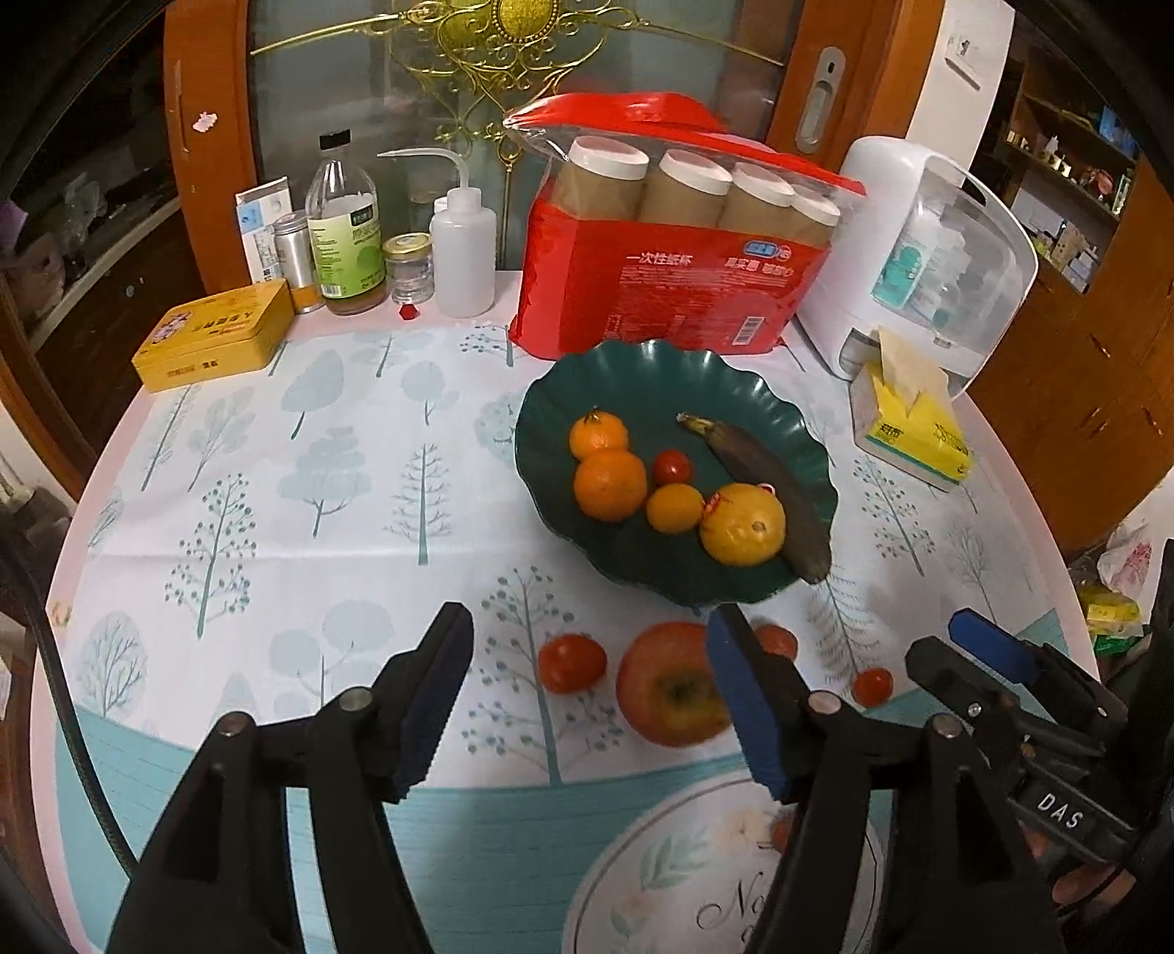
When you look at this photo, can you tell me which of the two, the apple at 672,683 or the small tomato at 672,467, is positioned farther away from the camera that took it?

The small tomato

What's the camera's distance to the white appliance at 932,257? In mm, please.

Roughly 325 millimetres

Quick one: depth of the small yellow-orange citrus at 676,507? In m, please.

Roughly 0.274 metres

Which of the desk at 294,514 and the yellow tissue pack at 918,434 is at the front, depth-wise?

The desk

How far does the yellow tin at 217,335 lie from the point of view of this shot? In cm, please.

Roughly 30.5 centimetres

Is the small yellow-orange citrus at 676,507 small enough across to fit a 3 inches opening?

Yes

